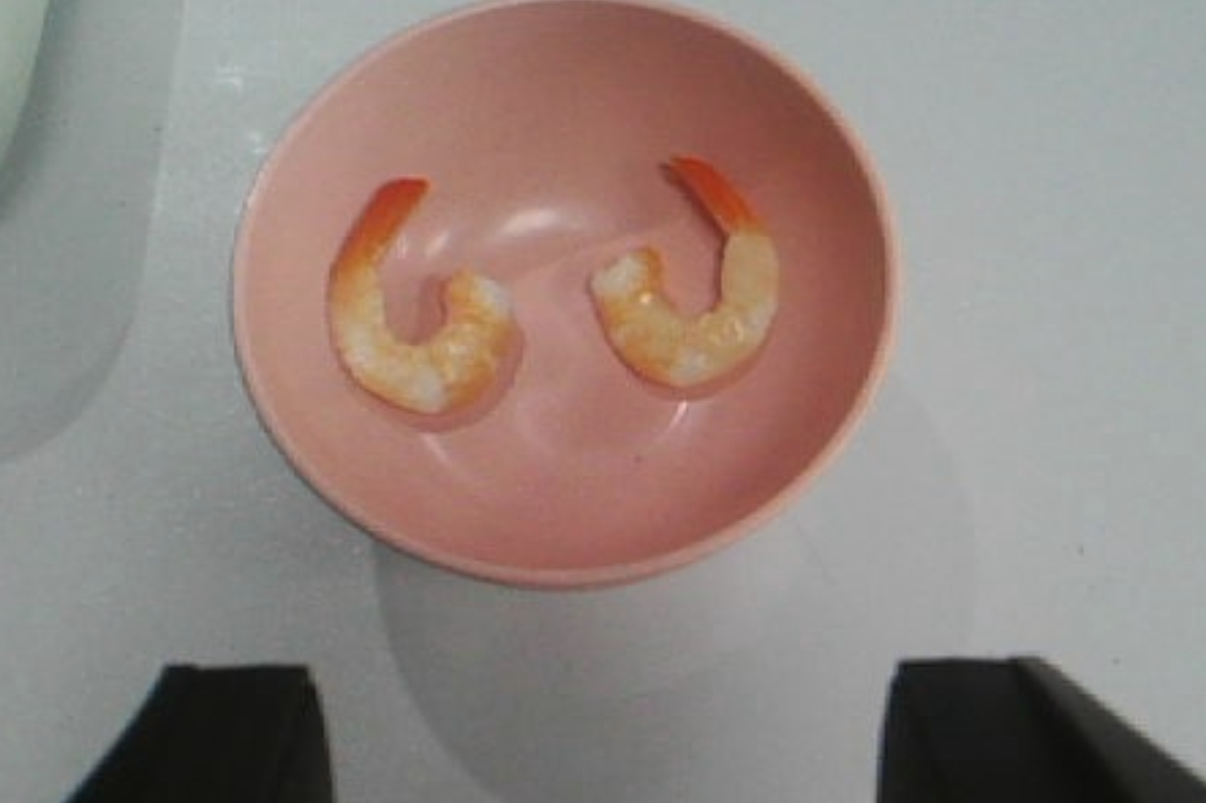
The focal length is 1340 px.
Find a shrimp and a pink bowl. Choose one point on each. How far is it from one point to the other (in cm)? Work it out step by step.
Shrimp: at (434, 377), depth: about 31.1 cm
Pink bowl: at (543, 107), depth: about 31.5 cm
Difference across the image: about 6.8 cm
Depth difference = 31.5 - 31.1 = 0.4 cm
Total distance = sqrt(difference across the image^2 + depth difference^2) = sqrt(6.8^2 + 0.4^2) = 6.8 cm
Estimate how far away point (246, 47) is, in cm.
36.9
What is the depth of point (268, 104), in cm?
36.2
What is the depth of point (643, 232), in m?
0.328
